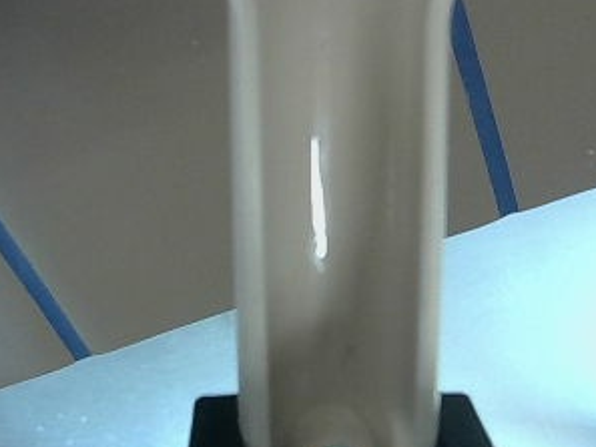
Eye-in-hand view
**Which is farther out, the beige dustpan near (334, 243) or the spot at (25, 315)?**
spot at (25, 315)

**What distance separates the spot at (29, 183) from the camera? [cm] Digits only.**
43.0

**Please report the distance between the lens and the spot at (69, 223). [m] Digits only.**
0.446

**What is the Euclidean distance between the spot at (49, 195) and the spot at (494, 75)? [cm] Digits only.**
21.2

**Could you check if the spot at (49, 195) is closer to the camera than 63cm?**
Yes

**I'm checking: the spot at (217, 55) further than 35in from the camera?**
No

